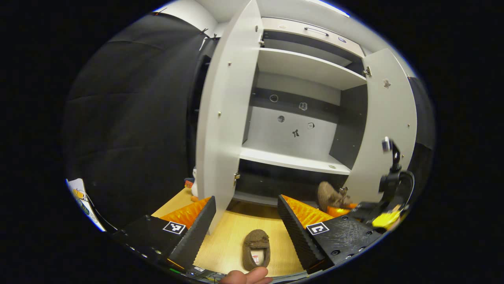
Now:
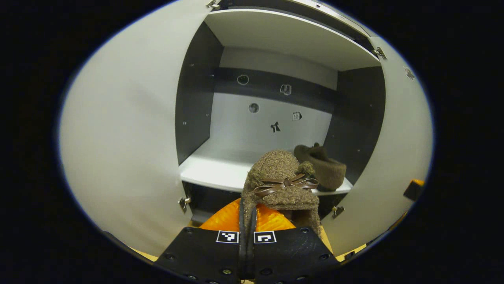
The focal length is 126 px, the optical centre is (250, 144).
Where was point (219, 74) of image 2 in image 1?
[257, 93]
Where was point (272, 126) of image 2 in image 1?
[293, 132]
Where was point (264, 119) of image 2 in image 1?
[288, 127]
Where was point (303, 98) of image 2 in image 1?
[315, 112]
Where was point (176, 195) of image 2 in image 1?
[233, 167]
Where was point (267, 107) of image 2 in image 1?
[290, 119]
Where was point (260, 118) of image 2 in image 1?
[285, 126]
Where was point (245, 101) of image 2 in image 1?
[275, 114]
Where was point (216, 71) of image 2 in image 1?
[256, 90]
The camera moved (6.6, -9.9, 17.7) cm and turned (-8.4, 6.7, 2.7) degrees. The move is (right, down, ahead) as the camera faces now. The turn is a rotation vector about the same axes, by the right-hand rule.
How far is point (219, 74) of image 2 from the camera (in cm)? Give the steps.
Same point in image 1: (257, 93)
Lens distortion: too large to triangulate
Estimated depth ≈ 38.0 cm
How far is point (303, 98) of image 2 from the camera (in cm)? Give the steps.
Same point in image 1: (315, 112)
Lens distortion: too large to triangulate
Estimated depth ≈ 41.7 cm
